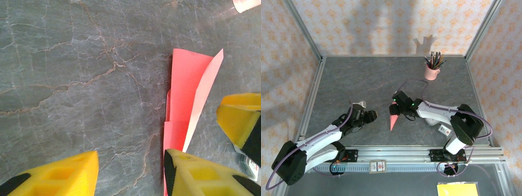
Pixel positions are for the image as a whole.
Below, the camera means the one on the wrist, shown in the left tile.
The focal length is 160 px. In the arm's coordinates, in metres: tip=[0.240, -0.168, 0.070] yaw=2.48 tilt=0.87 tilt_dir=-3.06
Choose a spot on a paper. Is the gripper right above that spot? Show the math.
Paper: at (185, 89)
Spot straight below the gripper: (85, 143)
Gap right in the picture ~ 0.144 m
Gap up in the picture ~ 0.058 m
Picture right, in the arm's axes = (cos(yaw), sin(yaw)) = (cos(2.48), sin(2.48)) = (-0.789, 0.614)
Picture up, in the arm's axes = (-sin(yaw), cos(yaw)) = (-0.614, -0.789)
Move = gap right * picture right + gap up * picture up = 0.144 * (-0.789, 0.614) + 0.058 * (-0.614, -0.789) = (-0.149, 0.043) m
Target = tip + move = (0.240, -0.168) + (-0.149, 0.043) = (0.091, -0.125) m
Length of the move = sqrt((-0.149)**2 + 0.043**2) = 0.155 m
Lined up (within 0.02 m)? 0.155 >= 0.02, so no
